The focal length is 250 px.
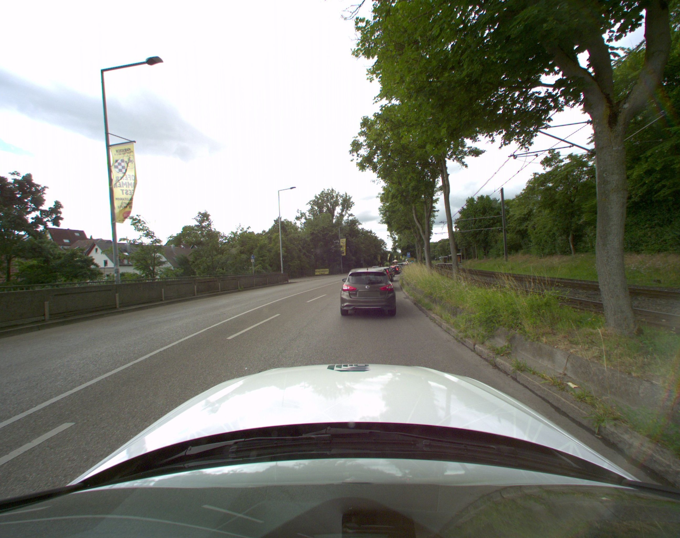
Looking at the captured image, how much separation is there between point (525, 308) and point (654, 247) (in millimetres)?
20665

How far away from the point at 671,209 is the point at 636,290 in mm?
8048

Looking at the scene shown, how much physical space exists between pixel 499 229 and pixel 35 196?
54.4 metres

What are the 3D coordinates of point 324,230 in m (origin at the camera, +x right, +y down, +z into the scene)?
(-4.23, -7.70, 53.52)

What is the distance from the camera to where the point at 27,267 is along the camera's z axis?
13.8 metres

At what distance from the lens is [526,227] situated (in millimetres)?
32381

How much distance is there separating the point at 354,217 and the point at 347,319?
64.7 meters

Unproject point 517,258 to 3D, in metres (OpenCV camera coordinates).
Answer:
(22.18, -1.18, 32.65)

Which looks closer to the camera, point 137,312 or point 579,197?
point 137,312

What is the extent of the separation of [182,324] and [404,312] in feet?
22.2

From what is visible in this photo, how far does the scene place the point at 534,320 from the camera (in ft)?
13.2

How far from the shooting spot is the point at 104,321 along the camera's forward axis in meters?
7.90

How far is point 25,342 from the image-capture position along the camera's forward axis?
5.61m

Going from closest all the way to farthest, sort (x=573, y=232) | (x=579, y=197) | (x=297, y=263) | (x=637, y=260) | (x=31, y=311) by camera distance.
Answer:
(x=31, y=311) < (x=637, y=260) < (x=579, y=197) < (x=573, y=232) < (x=297, y=263)

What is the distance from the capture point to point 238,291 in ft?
55.8

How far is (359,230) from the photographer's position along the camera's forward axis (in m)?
73.1

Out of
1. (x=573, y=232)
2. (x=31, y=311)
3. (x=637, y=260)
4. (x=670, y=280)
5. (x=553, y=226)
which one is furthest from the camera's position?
(x=553, y=226)

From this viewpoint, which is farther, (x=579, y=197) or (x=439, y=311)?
(x=579, y=197)

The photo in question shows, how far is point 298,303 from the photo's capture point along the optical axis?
1090cm

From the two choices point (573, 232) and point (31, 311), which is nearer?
point (31, 311)

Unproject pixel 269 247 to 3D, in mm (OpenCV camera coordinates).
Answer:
(-12034, -3121, 40359)

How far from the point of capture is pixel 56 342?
5.59m

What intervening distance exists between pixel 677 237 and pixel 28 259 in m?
34.9
